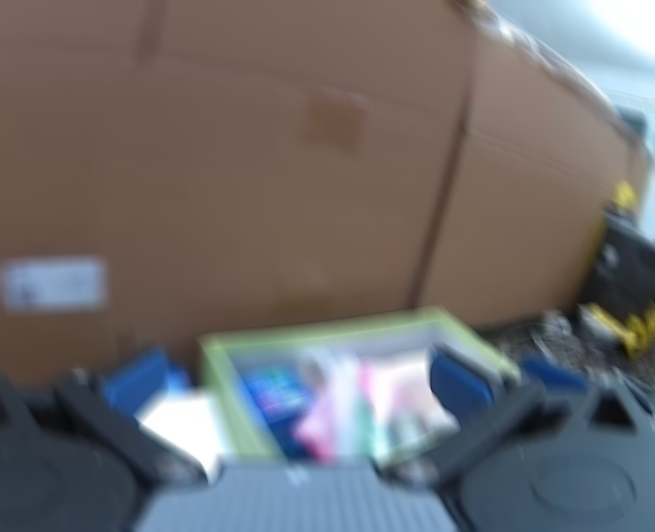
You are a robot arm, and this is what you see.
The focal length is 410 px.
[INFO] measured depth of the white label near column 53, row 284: 274 millimetres
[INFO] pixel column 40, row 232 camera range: 254 millimetres
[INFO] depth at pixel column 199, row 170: 305 millimetres
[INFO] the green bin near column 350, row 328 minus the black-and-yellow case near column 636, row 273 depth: -252 millimetres
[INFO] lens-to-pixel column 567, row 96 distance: 539 millimetres
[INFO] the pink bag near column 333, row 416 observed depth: 289 millimetres
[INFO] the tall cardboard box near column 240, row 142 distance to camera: 313 millimetres
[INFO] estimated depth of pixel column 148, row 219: 298 millimetres
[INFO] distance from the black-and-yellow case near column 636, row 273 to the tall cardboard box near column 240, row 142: 805 millimetres
